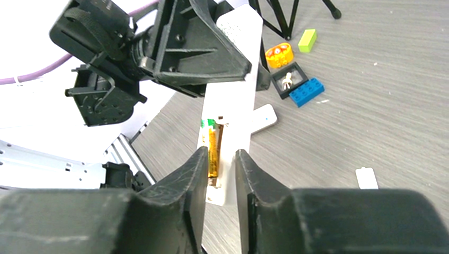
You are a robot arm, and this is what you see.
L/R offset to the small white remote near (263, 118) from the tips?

8.4 centimetres to the right

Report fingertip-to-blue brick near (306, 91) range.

37.8 centimetres

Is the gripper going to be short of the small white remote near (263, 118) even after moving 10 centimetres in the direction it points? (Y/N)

Y

